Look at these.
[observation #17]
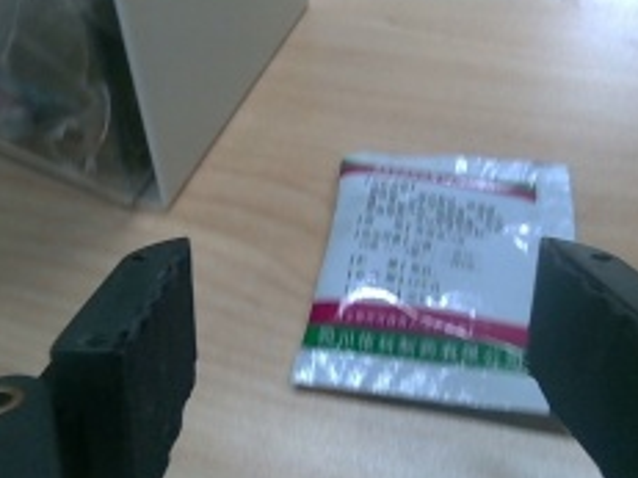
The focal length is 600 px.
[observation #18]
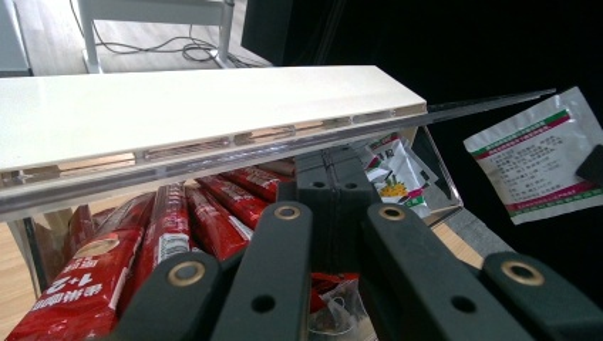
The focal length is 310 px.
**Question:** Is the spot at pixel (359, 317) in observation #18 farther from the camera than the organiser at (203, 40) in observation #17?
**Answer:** Yes

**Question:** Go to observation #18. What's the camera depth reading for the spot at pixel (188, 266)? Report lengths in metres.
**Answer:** 0.061

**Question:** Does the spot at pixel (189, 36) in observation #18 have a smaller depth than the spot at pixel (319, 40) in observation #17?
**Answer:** No

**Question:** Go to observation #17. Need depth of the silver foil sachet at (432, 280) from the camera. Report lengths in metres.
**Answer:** 0.159

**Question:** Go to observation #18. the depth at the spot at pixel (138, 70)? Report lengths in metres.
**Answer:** 1.767

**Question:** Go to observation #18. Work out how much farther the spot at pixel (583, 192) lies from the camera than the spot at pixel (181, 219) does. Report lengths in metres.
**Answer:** 0.059

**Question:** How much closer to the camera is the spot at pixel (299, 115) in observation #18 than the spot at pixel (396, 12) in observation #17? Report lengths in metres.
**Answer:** 0.067

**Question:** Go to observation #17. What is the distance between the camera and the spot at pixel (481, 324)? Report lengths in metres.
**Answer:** 0.150

